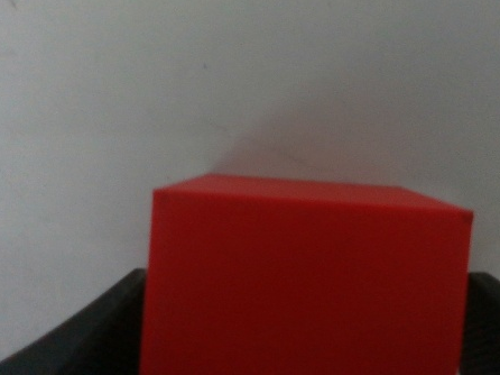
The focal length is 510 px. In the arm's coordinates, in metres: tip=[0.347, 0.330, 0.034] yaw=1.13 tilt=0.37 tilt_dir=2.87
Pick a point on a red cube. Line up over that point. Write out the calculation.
Red cube: pixel (307, 274)
Spot straight below the gripper: (308, 307)
Error right in the picture ≈ -0.001 m
Error up in the picture ≈ 0.013 m
Picture right, in the arm's axes = (cos(yaw), sin(yaw)) = (cos(1.13), sin(1.13)) = (0.427, 0.904)
Picture up, in the arm's axes = (-sin(yaw), cos(yaw)) = (-0.904, 0.427)
Move = error right × picture right + error up × picture up = -0.001 × (0.427, 0.904) + 0.013 × (-0.904, 0.427) = (-0.012, 0.005) m
Goal = tip + move = (0.347, 0.330) + (-0.012, 0.005) = (0.335, 0.335) m
Distance to move = √((-0.012)² + 0.005²) = 0.013 m
Lined up already (within 0.02 m)? 0.013 < 0.02, so yes
